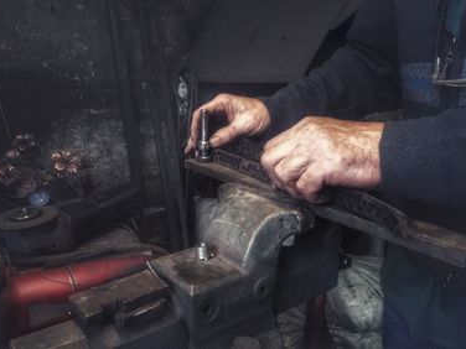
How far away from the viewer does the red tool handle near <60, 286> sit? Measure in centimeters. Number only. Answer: 71.3
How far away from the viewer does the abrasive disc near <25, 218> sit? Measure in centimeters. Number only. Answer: 91.6
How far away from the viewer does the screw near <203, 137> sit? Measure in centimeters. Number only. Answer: 67.0
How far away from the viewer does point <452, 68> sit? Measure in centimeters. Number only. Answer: 54.2
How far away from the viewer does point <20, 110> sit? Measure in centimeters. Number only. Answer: 132.9
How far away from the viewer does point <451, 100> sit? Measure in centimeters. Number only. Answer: 54.9
